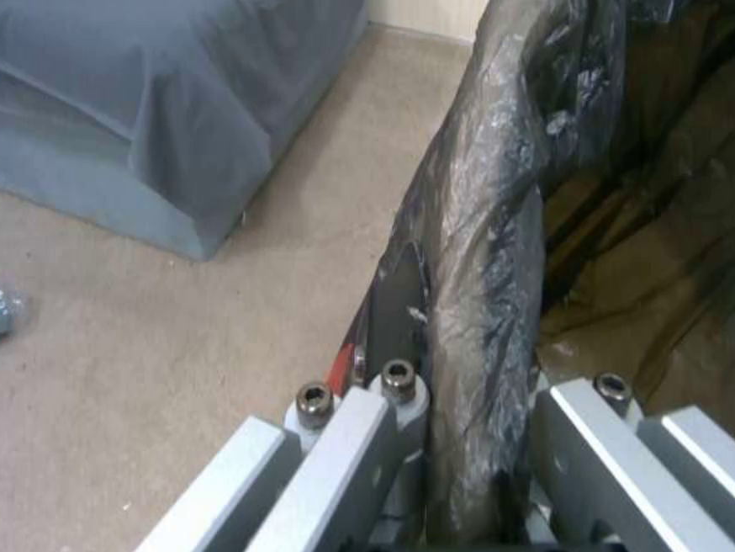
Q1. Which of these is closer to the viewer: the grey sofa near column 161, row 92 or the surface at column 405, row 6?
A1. the grey sofa near column 161, row 92

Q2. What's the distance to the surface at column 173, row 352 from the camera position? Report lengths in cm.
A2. 59.3 centimetres

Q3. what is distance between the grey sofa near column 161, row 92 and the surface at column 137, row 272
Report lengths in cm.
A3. 28.7 centimetres

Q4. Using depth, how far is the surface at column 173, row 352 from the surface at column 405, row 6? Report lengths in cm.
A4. 90.3 centimetres

